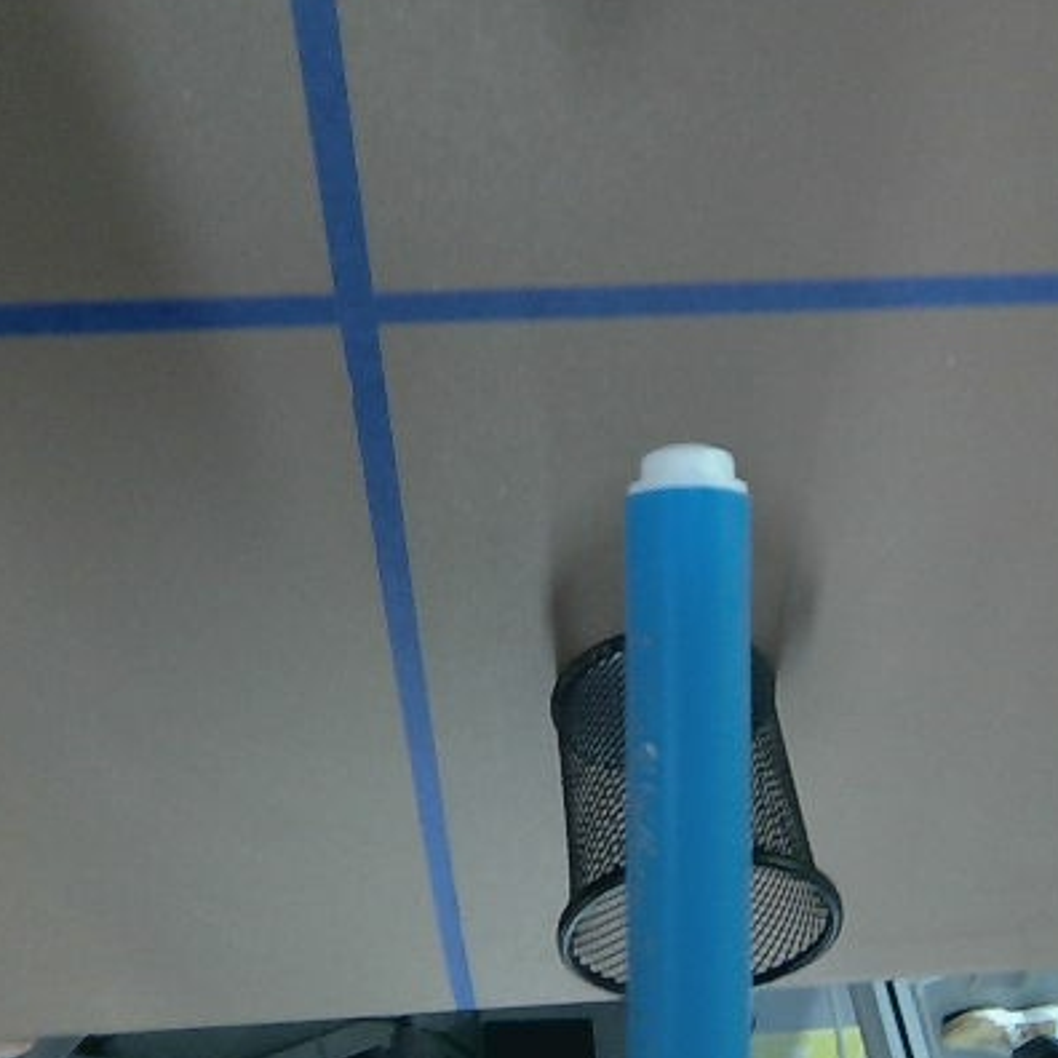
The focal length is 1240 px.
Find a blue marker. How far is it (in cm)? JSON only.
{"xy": [685, 639], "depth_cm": 13.9}
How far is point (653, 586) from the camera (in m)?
0.140
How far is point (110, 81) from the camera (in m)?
0.284
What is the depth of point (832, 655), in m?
0.448
